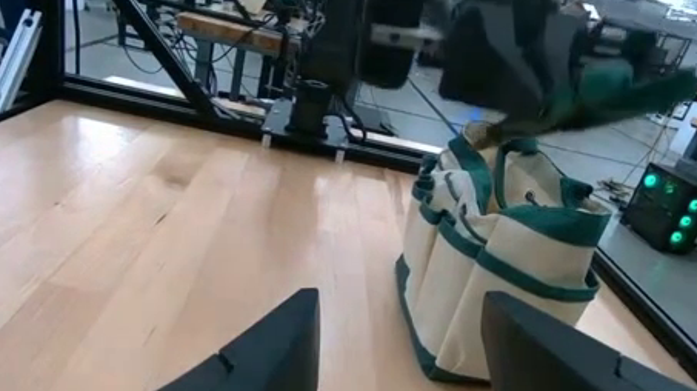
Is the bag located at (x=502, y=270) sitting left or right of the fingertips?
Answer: right
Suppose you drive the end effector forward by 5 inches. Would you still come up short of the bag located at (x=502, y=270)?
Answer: yes
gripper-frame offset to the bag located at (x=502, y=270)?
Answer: right by 2.9 inches; down by 2.8 inches; forward by 7.0 inches
